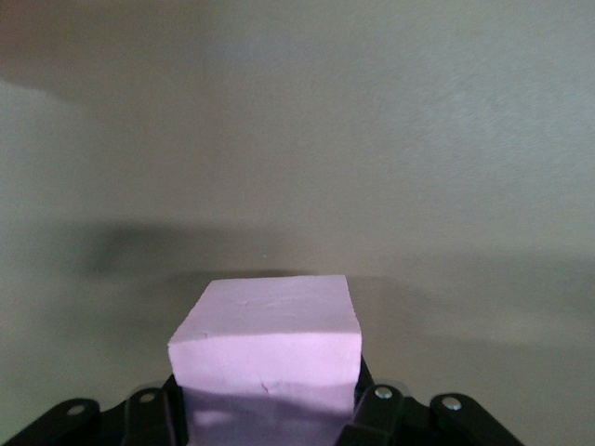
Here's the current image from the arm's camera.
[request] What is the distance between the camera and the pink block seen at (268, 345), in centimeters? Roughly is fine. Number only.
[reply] 11
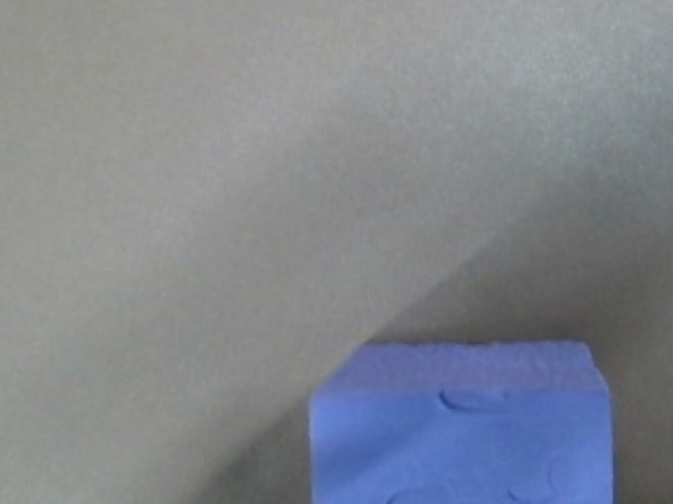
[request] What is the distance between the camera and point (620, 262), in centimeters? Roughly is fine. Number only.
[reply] 22
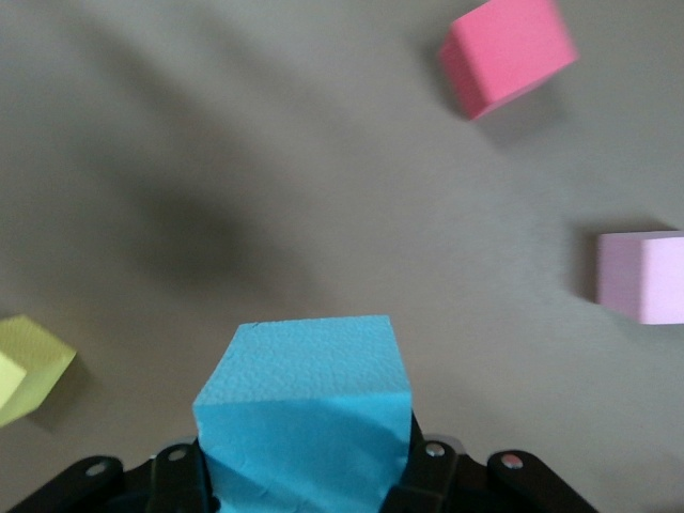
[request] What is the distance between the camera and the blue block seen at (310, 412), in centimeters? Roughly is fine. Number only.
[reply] 11
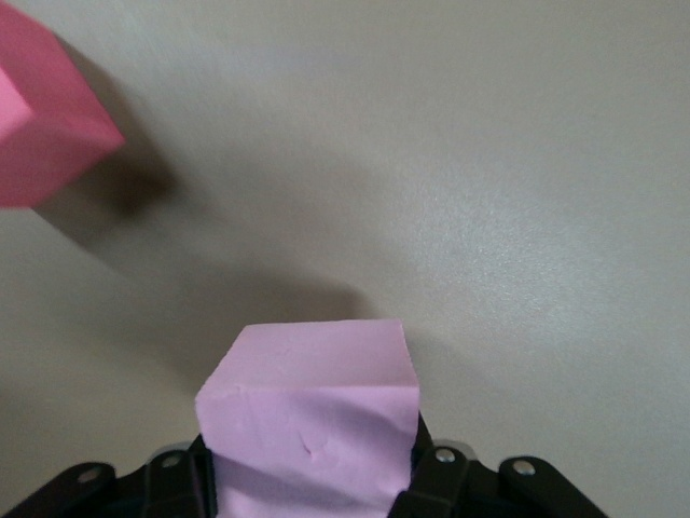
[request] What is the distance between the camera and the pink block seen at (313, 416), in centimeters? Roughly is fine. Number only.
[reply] 11
